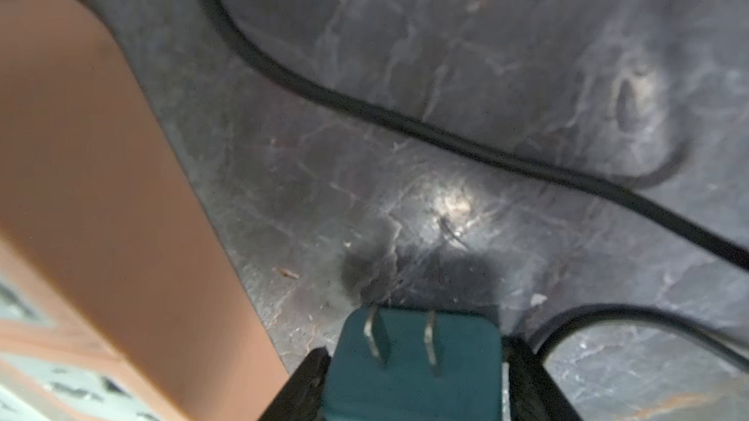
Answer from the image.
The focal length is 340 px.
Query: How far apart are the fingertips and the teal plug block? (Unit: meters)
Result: 0.019
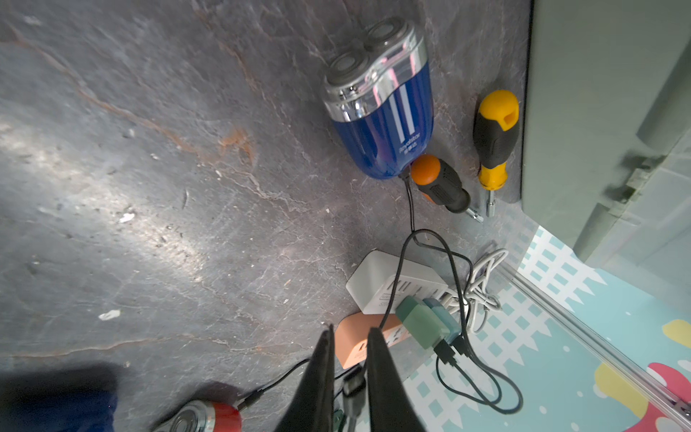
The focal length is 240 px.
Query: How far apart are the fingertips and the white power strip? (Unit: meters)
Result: 0.128
